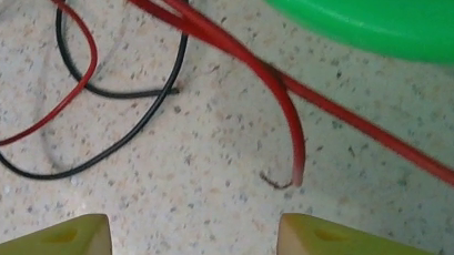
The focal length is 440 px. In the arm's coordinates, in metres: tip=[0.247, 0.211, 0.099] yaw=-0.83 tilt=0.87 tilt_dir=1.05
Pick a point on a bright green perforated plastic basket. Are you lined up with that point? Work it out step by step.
Bright green perforated plastic basket: pixel (330, 11)
Where the gripper would land, going straight down: (269, 236)
Gap right in the image ≈ 0.034 m
Gap up in the image ≈ 0.045 m
Image right, in the arm's axes = (cos(yaw), sin(yaw)) = (cos(-0.83), sin(-0.83)) = (0.675, -0.738)
Image up, in the arm's axes = (-sin(yaw), cos(yaw)) = (0.738, 0.675)
Move = gap right × image right + gap up × image up = 0.034 × (0.675, -0.738) + 0.045 × (0.738, 0.675) = (0.056, 0.005) m
Goal = tip + move = (0.247, 0.211) + (0.056, 0.005) = (0.303, 0.216) m
Length of the move = √(0.056² + 0.005²) = 0.056 m
Lined up (within 0.02 m)? 0.056 ≥ 0.02, so no
